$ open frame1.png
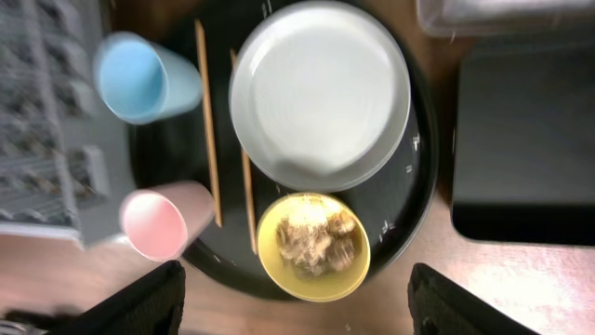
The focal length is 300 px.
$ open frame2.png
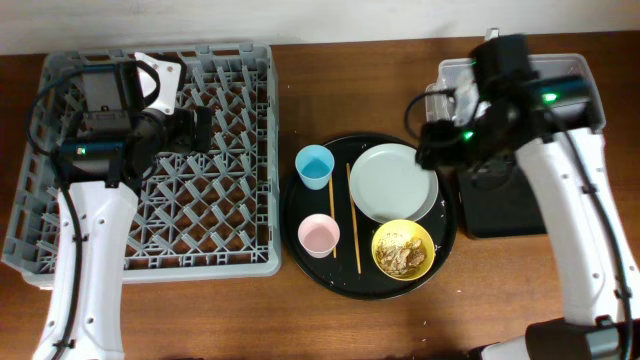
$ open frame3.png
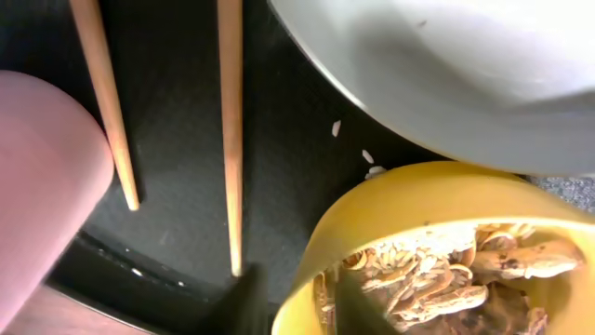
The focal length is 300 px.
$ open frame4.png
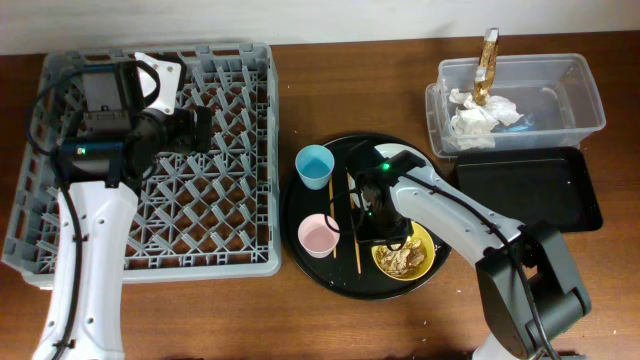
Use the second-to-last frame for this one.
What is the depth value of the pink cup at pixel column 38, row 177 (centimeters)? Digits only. 8.7
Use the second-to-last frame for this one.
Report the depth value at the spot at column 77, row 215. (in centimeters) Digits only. 10.1
